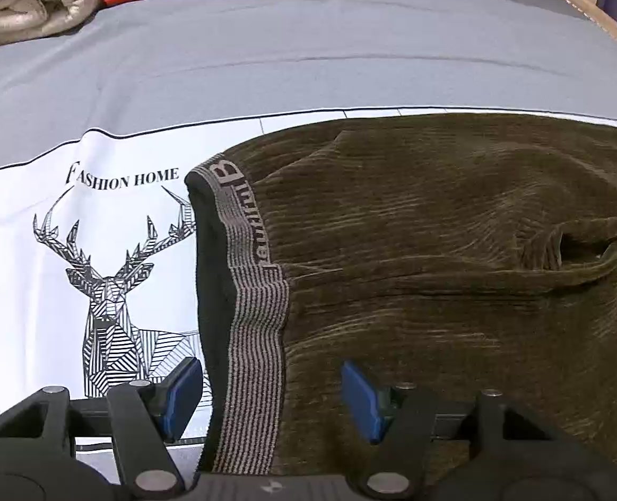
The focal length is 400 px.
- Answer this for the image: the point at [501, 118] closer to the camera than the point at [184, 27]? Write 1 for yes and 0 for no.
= 1
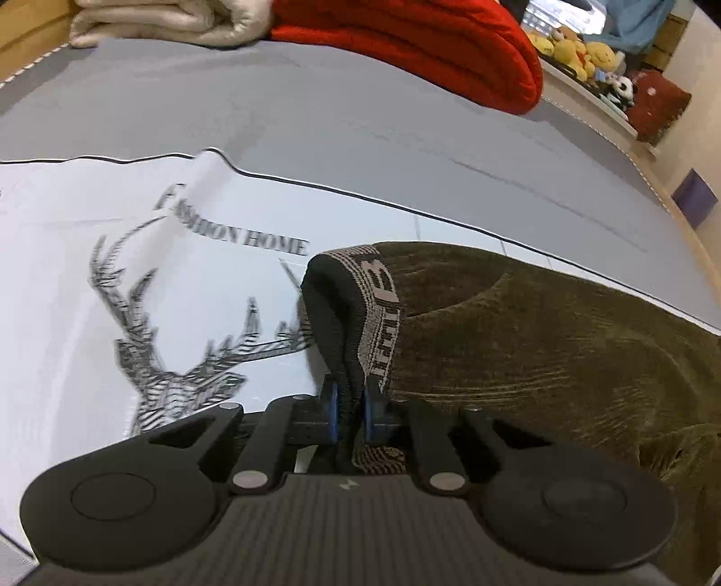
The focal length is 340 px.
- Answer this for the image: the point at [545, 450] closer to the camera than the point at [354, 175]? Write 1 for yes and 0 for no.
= 1
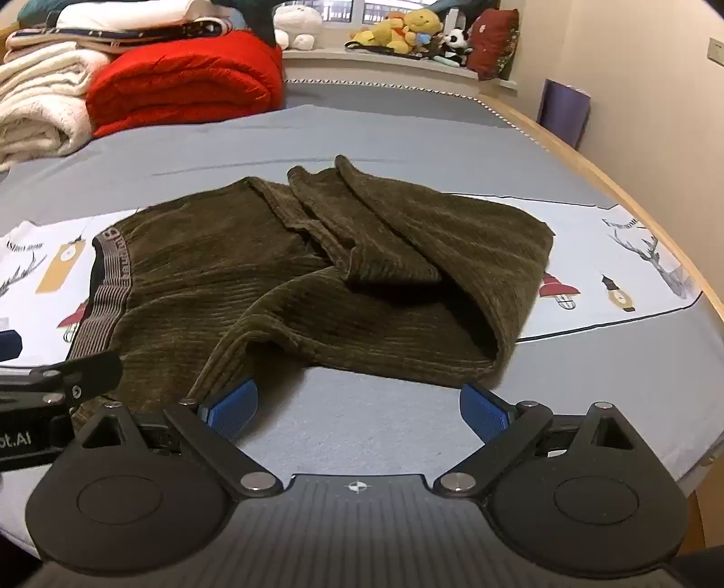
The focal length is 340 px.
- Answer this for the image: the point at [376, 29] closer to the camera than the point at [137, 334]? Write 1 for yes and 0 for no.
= 0
